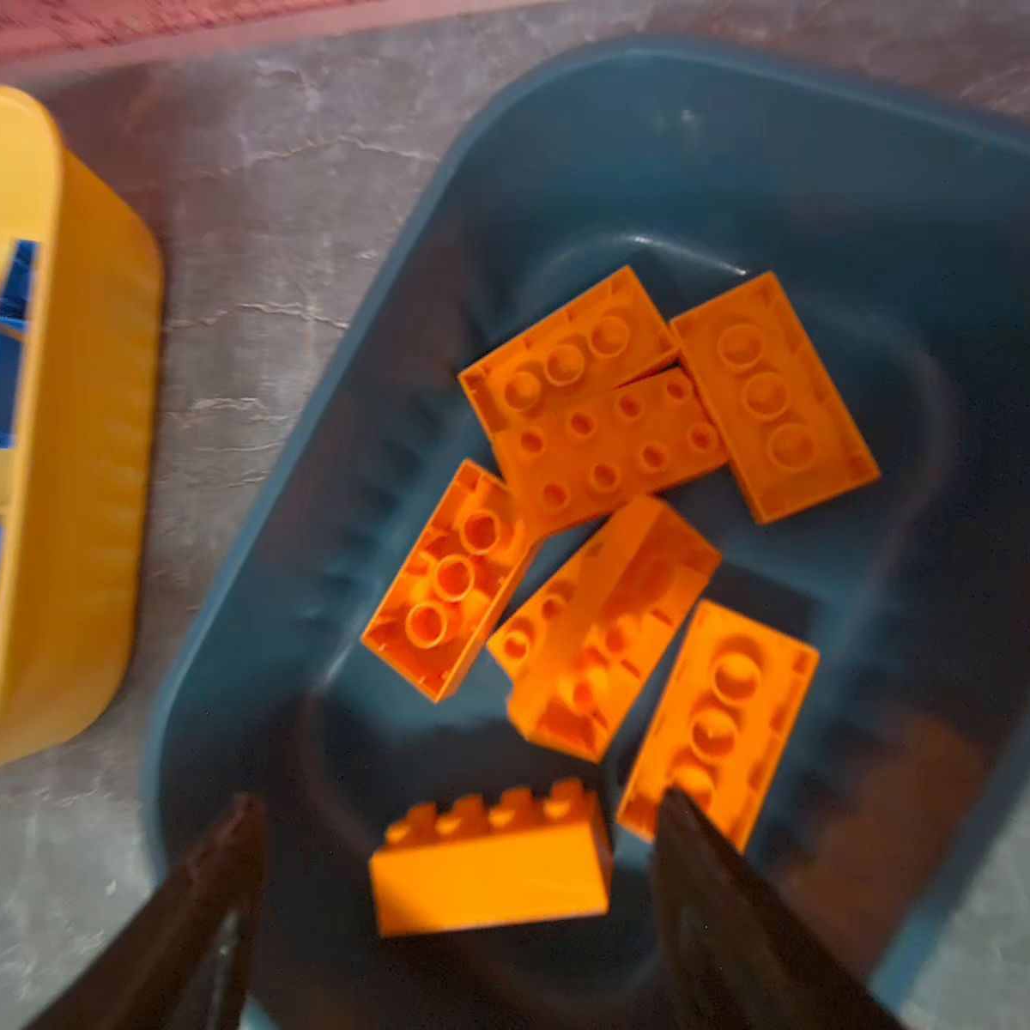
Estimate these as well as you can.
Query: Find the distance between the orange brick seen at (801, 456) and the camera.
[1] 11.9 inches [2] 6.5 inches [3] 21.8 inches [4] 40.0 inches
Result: [2] 6.5 inches
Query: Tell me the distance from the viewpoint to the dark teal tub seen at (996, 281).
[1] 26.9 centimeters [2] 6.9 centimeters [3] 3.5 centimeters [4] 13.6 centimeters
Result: [4] 13.6 centimeters
